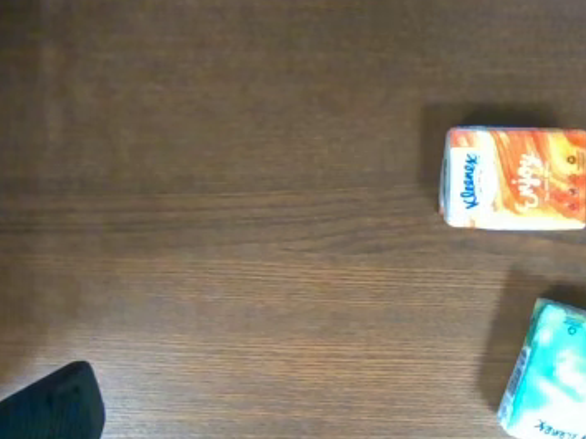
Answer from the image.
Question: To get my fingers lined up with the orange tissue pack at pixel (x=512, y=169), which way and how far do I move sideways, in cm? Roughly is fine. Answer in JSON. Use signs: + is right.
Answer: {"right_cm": 8}

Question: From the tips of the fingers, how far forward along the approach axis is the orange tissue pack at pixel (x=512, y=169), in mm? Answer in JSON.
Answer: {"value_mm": 197}

